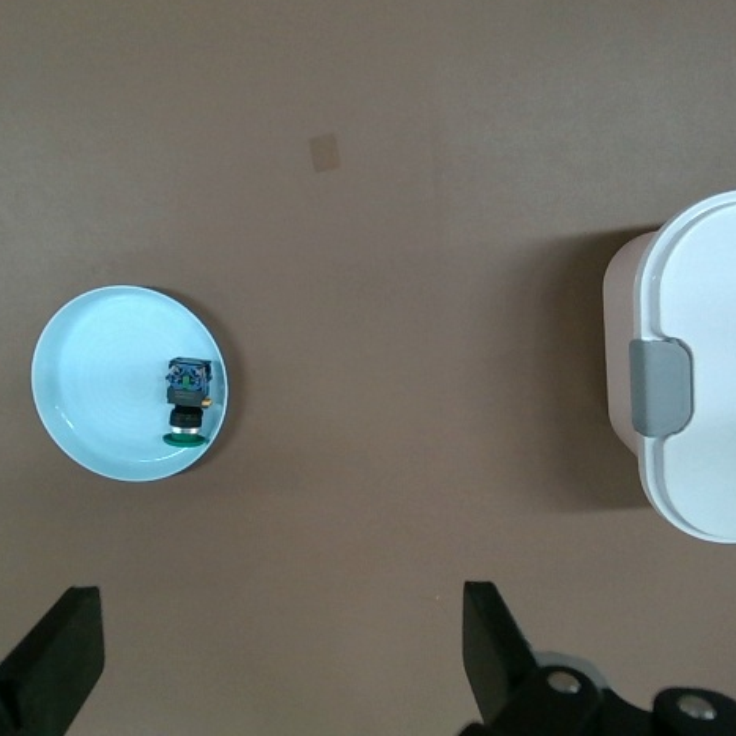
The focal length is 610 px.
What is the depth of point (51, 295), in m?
0.568
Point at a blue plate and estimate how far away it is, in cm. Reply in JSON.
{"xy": [104, 353], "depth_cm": 57.2}
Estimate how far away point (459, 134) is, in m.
0.520
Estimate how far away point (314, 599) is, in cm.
60.3
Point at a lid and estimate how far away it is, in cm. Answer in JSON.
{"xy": [727, 390], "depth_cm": 39.1}
